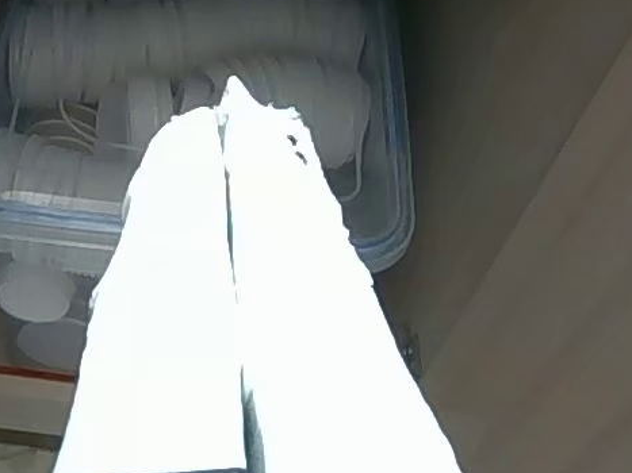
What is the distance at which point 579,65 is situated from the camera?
16.68 inches

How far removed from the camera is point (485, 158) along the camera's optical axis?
53.0 cm

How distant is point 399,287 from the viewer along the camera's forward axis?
67.6 cm

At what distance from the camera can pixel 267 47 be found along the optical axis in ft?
2.186

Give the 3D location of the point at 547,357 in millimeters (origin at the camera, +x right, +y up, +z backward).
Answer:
(106, -56, -441)

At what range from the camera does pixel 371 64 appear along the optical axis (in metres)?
0.670

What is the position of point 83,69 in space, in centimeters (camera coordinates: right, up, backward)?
(-17.5, 12.5, -63.1)

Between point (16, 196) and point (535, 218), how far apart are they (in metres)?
0.304

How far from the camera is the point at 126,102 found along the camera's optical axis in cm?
60.4

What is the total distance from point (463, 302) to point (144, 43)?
0.304 meters

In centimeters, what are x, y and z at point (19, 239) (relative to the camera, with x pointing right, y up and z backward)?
(-18.6, -0.3, -52.4)

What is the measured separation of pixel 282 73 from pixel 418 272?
0.174m

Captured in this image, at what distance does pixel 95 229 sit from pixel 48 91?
0.147 metres

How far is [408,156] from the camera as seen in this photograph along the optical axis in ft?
1.985

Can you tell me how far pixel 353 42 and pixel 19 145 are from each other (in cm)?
27.5

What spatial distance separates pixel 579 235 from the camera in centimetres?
41.2

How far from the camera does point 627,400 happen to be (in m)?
0.374
